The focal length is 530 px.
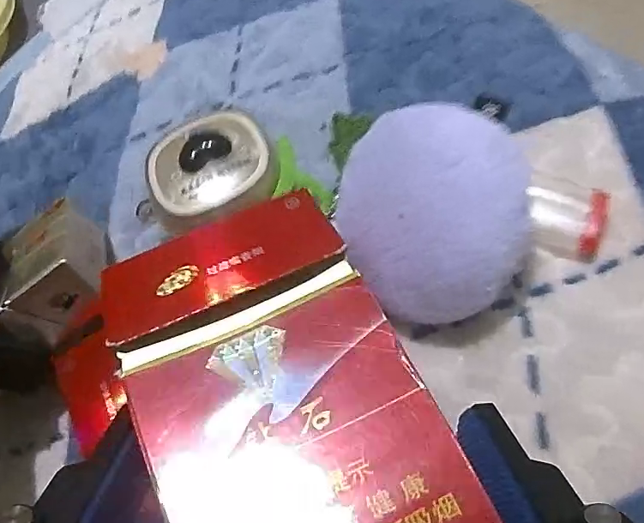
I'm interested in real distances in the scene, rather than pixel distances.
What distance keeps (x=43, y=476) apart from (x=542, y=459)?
164 millimetres

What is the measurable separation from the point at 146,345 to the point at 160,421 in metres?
0.02

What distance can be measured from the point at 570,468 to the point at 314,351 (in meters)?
0.08

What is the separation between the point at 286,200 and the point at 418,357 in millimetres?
63

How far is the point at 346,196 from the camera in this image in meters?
0.16

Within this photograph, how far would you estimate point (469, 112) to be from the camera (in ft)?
0.49

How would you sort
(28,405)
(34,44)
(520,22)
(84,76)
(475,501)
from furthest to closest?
(34,44)
(84,76)
(520,22)
(28,405)
(475,501)

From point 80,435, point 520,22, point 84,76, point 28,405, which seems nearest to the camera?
point 80,435

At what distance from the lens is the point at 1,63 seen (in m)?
0.33

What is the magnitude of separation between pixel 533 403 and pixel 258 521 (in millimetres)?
88

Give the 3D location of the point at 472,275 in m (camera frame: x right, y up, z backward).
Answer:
(0.040, -0.004, -0.138)

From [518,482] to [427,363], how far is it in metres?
0.07

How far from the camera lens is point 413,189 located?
0.14 m

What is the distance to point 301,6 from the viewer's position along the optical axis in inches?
10.29

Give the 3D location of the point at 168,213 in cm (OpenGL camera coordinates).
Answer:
(-5.0, 1.6, -17.0)

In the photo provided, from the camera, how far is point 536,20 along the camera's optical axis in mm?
222

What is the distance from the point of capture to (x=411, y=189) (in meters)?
0.14

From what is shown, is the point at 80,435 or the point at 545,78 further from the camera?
the point at 545,78

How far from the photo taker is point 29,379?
0.16m

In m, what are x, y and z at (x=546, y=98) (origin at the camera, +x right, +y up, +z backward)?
(0.089, 0.065, -0.194)

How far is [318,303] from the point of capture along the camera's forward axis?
11.0 centimetres

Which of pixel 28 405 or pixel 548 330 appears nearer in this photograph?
pixel 548 330

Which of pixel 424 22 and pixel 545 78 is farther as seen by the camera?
pixel 424 22
